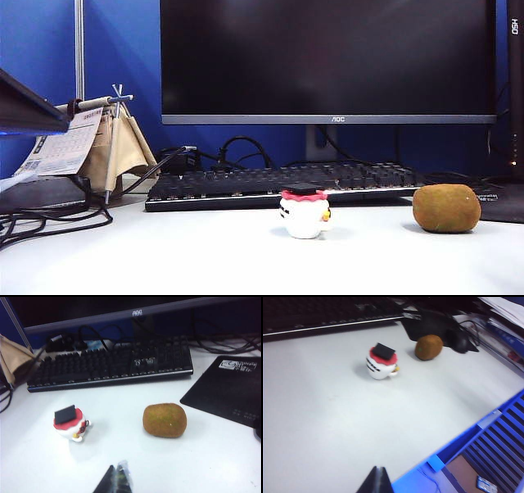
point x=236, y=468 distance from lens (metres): 0.251
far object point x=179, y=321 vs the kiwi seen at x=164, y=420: point x=179, y=321
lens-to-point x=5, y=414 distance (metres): 0.452
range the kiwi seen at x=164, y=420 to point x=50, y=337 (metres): 0.471
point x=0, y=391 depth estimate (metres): 0.536
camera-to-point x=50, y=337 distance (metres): 0.573
